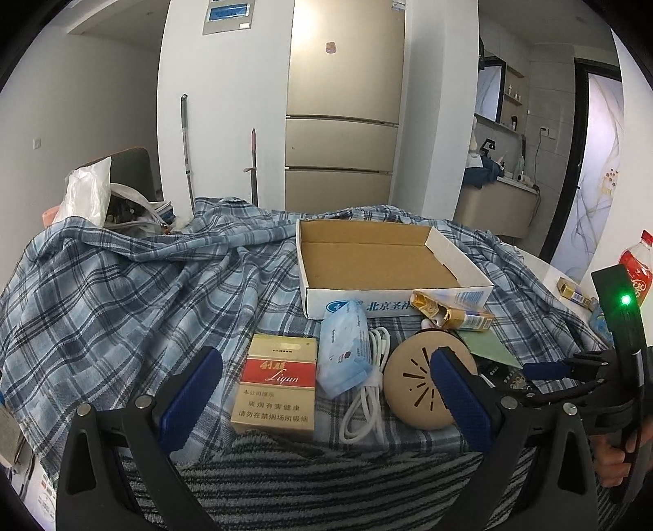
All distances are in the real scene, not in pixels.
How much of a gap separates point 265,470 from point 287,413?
0.05m

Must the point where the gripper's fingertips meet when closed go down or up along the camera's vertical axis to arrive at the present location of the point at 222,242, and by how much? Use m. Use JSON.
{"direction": "up", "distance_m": 0.080}

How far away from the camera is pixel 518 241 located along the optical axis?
66.65 inches

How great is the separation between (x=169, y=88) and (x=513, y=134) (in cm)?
266.3

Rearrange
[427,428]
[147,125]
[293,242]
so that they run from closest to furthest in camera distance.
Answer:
[427,428] → [293,242] → [147,125]

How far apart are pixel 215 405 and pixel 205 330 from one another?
3.53 inches

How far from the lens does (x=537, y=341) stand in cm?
23.3

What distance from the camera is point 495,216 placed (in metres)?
1.39

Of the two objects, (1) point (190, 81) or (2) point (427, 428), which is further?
(1) point (190, 81)

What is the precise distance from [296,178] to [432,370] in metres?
1.14

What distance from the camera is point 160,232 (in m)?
0.34

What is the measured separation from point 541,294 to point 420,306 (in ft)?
0.82

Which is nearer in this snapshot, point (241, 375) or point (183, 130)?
point (241, 375)

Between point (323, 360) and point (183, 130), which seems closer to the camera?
point (323, 360)

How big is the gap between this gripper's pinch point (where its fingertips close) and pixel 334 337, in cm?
7.8

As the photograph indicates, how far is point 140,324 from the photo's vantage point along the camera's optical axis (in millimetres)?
211

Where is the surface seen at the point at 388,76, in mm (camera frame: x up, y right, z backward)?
(905, 281, -852)

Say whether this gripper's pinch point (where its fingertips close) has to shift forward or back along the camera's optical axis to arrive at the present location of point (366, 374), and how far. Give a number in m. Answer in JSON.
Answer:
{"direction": "forward", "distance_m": 0.042}

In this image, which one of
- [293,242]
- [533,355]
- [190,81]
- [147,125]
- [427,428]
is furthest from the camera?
[147,125]

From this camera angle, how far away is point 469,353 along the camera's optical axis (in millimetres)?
178

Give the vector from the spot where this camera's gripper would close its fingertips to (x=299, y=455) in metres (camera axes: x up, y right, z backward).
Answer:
(-0.069, -0.016, 0.012)

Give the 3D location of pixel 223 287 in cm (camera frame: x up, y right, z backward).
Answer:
(-1.4, -12.5, -28.5)

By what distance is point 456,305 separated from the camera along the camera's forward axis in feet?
0.71

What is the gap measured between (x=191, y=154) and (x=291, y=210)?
903mm

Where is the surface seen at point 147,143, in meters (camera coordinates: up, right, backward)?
(1.665, -2.257, -2.231)

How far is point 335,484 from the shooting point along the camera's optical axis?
0.335 feet

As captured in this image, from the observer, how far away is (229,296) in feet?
0.90
